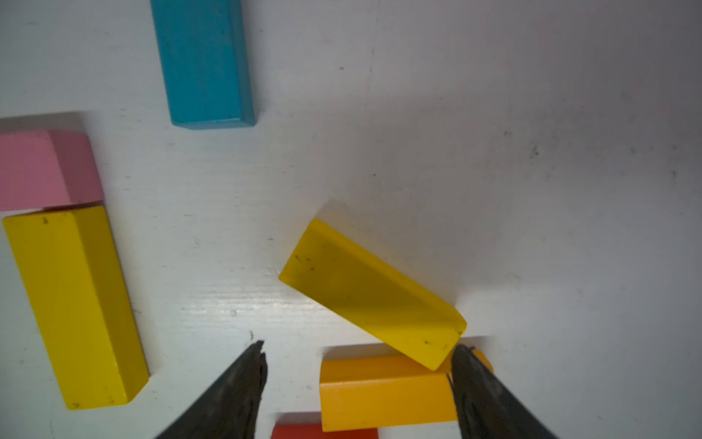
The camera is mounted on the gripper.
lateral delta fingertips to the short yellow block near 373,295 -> Right by 1.0 cm
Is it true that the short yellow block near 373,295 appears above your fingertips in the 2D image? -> Yes
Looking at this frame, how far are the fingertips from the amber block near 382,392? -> About 4.6 cm
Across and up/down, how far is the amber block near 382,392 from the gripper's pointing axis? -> Right by 1.6 cm and down by 4.1 cm
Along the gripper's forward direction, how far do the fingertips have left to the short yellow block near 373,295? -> About 2.5 cm
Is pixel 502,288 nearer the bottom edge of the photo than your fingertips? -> No
